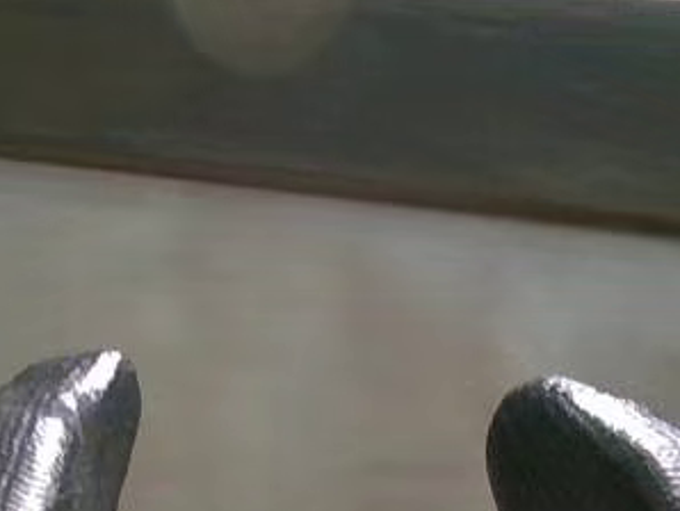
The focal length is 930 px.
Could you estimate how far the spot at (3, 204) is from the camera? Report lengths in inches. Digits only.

16.4

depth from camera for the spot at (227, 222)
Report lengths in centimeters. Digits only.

40.4

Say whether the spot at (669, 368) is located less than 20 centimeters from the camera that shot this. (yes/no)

no

